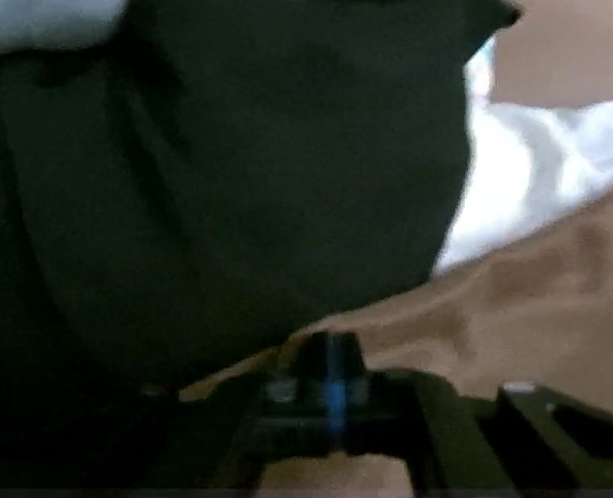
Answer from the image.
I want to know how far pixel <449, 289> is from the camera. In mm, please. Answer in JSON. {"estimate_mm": 174}
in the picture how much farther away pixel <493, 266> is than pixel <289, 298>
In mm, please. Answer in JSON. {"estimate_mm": 29}
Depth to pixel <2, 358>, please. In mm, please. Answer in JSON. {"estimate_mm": 162}
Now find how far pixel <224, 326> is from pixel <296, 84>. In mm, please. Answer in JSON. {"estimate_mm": 69}
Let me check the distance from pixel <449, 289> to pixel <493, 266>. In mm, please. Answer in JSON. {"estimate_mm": 21}
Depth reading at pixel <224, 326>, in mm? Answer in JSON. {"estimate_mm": 153}
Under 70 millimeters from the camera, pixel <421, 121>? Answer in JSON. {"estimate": false}
